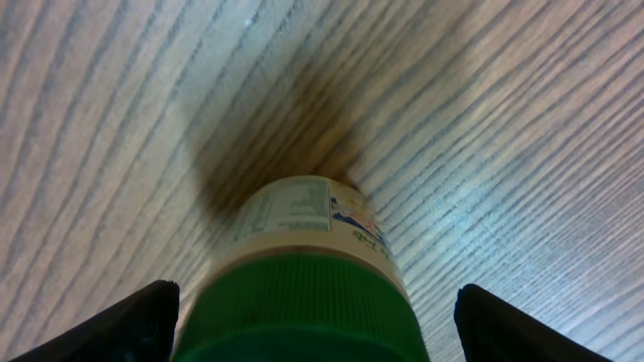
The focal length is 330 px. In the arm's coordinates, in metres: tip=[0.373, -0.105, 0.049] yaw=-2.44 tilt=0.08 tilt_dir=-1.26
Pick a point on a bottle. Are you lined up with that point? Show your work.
Bottle: at (301, 217)
Going straight down, the gripper lands at: (316, 214)
Error right in the image ≈ -0.005 m
Error up in the image ≈ 0.020 m
Image right, in the arm's axes = (cos(yaw), sin(yaw)) = (cos(-2.44), sin(-2.44)) = (-0.764, -0.645)
Image up, in the arm's axes = (-sin(yaw), cos(yaw)) = (0.645, -0.764)
Move = error right · image right + error up · image up = -0.005 · (-0.764, -0.645) + 0.020 · (0.645, -0.764) = (0.017, -0.012) m
Target = tip + move = (0.373, -0.105) + (0.017, -0.012) = (0.390, -0.117) m
Length of the move = √(0.017² + (-0.012)²) = 0.021 m
Lined up (within 0.02 m)? 0.021 ≥ 0.02, so no
